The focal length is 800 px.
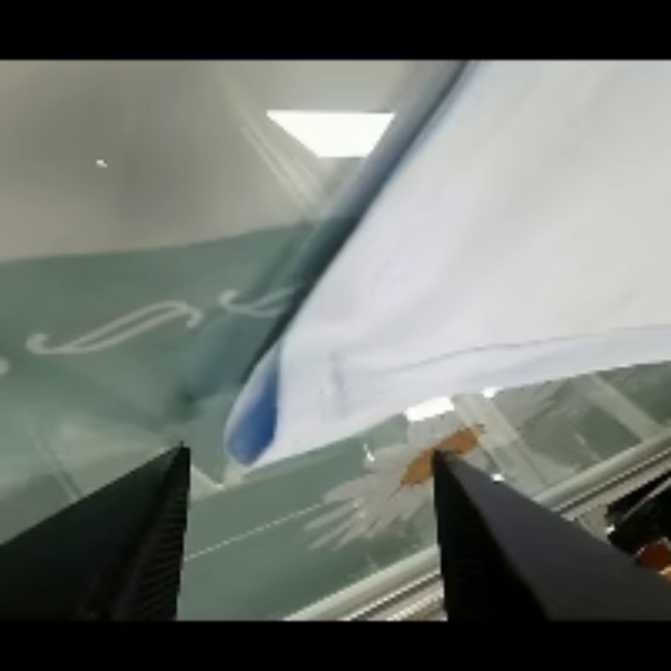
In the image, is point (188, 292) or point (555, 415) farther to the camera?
point (555, 415)

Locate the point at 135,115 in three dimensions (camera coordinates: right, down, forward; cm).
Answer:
(-2.7, -3.0, 10.8)

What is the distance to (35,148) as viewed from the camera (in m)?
0.103

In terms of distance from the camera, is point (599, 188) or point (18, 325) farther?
point (599, 188)

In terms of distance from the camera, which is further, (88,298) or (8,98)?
(88,298)

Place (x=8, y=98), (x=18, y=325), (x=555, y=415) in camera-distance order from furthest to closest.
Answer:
(x=555, y=415), (x=18, y=325), (x=8, y=98)

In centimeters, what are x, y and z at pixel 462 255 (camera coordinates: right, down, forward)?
(3.0, -1.9, 18.9)

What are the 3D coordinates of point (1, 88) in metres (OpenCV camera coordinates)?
(-0.039, -0.029, 0.095)

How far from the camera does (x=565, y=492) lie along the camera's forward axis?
0.533m

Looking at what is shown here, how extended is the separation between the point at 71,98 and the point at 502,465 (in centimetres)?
31.0

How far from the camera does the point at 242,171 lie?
12.7 cm

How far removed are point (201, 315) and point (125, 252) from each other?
26 millimetres

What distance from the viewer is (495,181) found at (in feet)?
0.566

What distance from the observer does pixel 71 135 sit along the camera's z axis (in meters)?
0.105

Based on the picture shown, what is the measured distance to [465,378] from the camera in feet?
0.834

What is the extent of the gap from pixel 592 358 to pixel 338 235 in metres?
0.190

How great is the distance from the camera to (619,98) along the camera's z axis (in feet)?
0.572

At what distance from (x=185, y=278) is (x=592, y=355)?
0.701 ft

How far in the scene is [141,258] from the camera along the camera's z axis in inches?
5.10

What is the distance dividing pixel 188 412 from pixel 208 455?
0.025 metres

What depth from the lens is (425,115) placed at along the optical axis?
14.2 cm

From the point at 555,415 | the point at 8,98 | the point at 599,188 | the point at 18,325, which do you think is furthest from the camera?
the point at 555,415

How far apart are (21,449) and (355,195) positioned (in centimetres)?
7.9
